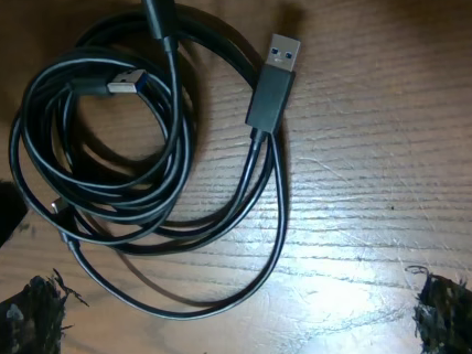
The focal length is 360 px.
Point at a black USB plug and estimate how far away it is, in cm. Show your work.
Position in the image: (268, 105)
Edge pixels: (259, 131), (289, 37)
Apparent size = √((289 − 259)² + (131 − 37)²) = 99 px
Actual size ≈ 3.9 cm
Distance = focal length × actual size / apparent size = 360 × 3.9 / 99 = 14.2 cm
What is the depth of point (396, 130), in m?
0.16
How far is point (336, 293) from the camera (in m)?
0.20
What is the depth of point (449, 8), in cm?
13.8
